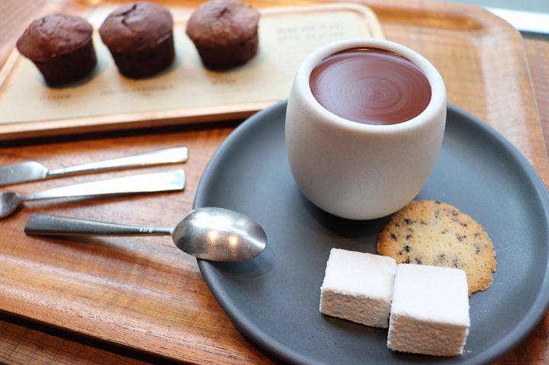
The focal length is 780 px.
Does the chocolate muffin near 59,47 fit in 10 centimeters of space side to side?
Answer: yes
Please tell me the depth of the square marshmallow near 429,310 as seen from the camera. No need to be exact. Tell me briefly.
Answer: The estimated depth of the square marshmallow near 429,310 from the camera is 35 centimeters.
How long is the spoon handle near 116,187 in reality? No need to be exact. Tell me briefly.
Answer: The longest measurement of the spoon handle near 116,187 is around 10 centimeters.
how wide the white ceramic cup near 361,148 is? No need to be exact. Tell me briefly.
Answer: Edge to edge, the white ceramic cup near 361,148 spans 8 centimeters.
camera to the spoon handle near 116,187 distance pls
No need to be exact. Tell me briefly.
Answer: The spoon handle near 116,187 sits 45 centimeters from the camera.
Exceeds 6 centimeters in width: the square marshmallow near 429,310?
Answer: no
